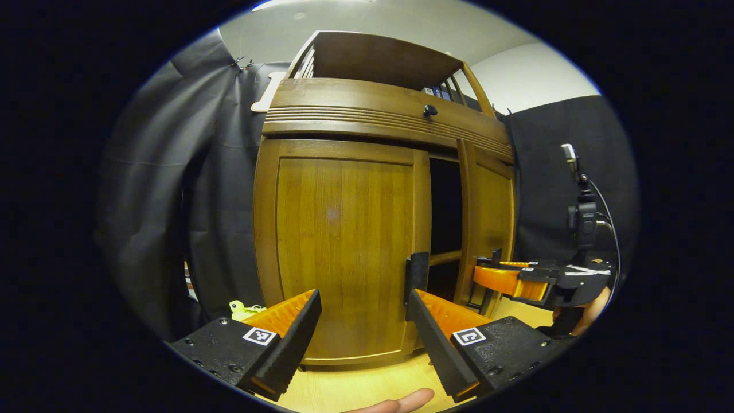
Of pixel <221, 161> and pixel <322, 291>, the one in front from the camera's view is pixel <322, 291>.
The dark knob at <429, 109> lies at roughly 24.7 centimeters from the camera.
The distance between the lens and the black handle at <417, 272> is 22.8 centimeters.
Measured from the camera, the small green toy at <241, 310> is 27.3 centimeters away.
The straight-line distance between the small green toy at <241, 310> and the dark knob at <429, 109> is 57.7 centimeters.
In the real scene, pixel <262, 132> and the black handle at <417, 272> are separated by 30.4 centimeters, point to point.
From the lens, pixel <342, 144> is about 23.5 centimeters away.
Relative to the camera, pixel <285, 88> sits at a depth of 20.9 centimeters.
